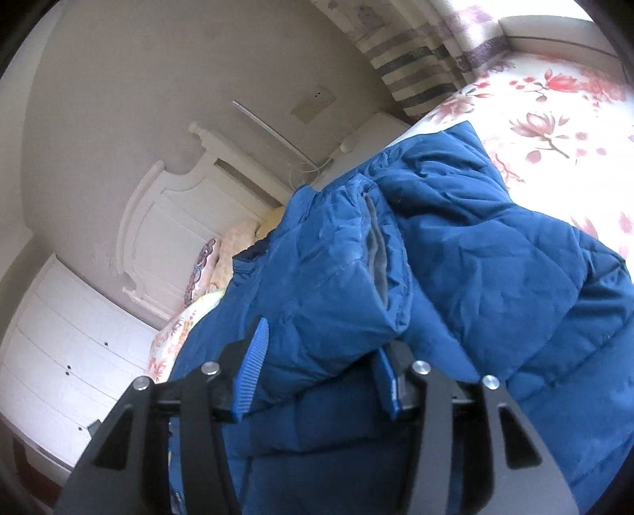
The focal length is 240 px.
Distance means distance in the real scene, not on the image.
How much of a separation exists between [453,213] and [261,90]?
3.190 ft

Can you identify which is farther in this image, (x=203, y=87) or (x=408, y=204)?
(x=203, y=87)

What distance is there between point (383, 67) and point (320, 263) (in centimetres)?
71.2

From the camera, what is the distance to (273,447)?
0.118 metres

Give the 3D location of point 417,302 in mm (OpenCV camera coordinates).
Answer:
(45, 19, 104)

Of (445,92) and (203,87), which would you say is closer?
(445,92)

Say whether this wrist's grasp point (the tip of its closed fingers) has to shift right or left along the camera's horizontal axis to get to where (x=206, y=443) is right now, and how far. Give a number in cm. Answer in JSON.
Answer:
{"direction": "left", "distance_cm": 2.9}

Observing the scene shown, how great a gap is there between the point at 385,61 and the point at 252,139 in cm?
62.6

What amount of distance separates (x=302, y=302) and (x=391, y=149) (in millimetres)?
198

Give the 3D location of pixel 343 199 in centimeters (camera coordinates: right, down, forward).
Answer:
(1.4, -3.2, 12.7)

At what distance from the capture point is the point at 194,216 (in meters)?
1.129

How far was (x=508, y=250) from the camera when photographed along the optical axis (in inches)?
3.19

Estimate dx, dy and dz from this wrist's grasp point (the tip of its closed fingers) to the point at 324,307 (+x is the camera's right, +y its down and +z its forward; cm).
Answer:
(0.2, -1.8, -3.1)

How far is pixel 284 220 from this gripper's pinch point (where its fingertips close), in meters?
0.206

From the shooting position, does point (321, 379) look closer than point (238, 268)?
Yes

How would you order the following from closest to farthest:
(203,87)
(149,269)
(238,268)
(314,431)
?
(314,431)
(238,268)
(203,87)
(149,269)

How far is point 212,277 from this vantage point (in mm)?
956

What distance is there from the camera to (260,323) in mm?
107

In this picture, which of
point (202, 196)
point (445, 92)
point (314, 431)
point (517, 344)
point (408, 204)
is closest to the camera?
point (517, 344)

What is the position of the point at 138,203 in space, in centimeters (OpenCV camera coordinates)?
(-96.4, -31.0, 105.0)

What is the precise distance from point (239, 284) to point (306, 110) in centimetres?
79.7

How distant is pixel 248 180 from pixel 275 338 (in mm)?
1032

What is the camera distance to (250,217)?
1.137 metres

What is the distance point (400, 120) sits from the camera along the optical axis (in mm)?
655

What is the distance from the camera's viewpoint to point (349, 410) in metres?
0.102

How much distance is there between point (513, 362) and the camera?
0.062 meters

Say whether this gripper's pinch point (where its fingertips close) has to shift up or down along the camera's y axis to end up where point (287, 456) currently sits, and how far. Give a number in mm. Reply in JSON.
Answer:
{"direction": "down", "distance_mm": 81}
